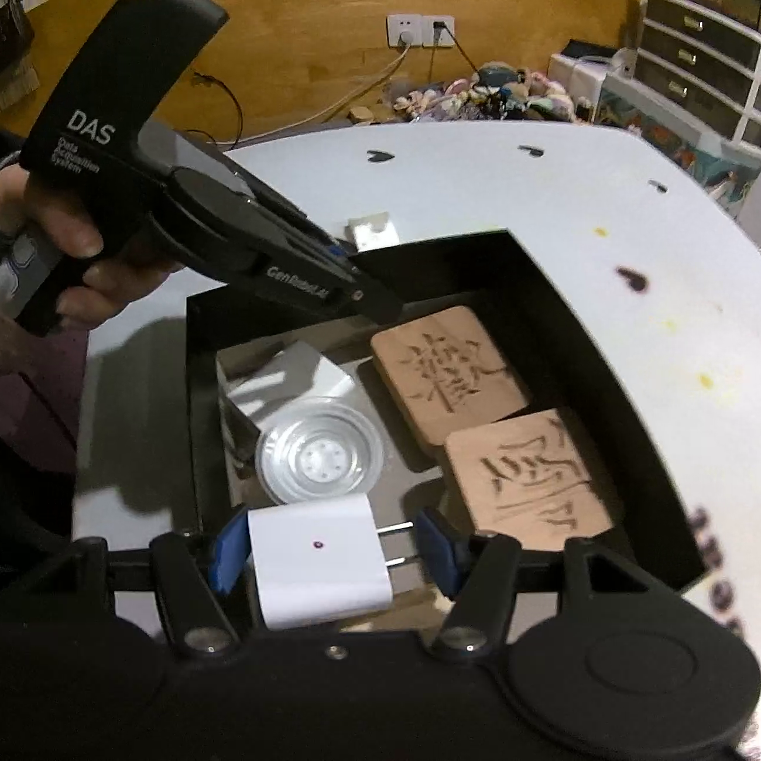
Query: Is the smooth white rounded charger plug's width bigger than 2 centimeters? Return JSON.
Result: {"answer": true}
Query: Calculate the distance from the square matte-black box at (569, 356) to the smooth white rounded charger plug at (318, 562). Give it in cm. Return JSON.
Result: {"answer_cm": 15.1}
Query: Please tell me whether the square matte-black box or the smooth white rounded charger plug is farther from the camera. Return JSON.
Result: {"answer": "square matte-black box"}
